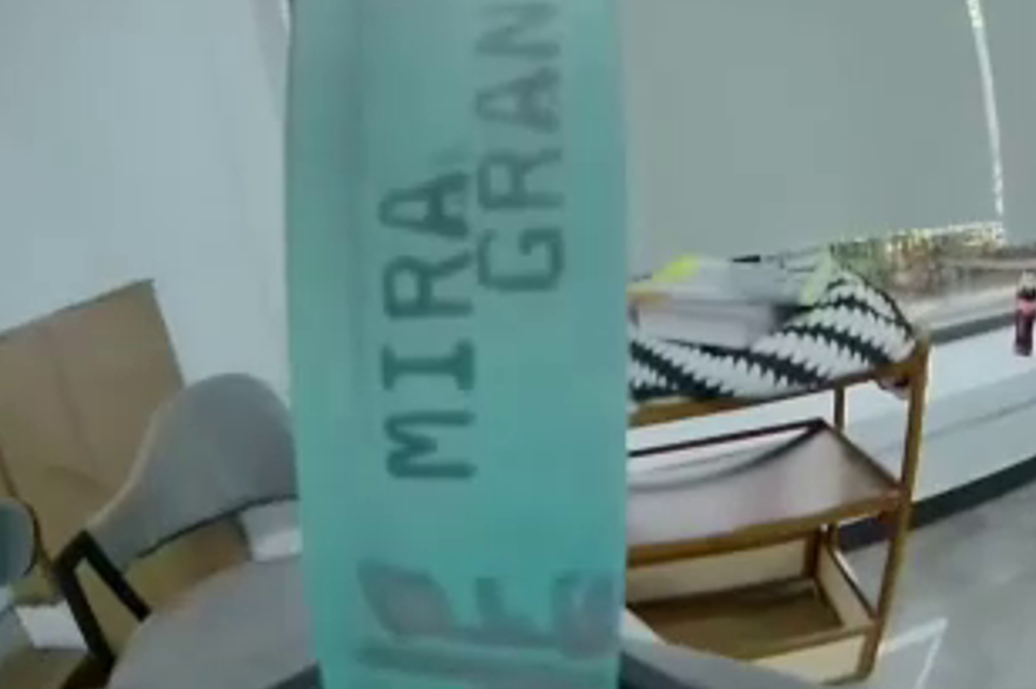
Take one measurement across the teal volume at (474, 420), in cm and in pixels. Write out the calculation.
Physical size: about 3.8 cm
Edge pixels: (297, 420), (623, 420)
Size in the image = 623 - 297 = 326 px
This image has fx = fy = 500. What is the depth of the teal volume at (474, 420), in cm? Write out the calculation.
Depth = focal length * physical size / size in the image = 500 * 3.8 / 326 = 5.8 cm
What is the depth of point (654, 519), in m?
0.770
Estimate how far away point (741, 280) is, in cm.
63.9
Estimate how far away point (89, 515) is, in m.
1.049
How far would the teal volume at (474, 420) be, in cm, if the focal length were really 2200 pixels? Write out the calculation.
Depth = focal length * physical size / size in the image = 2200 * 3.8 / 326 = 25.6 cm
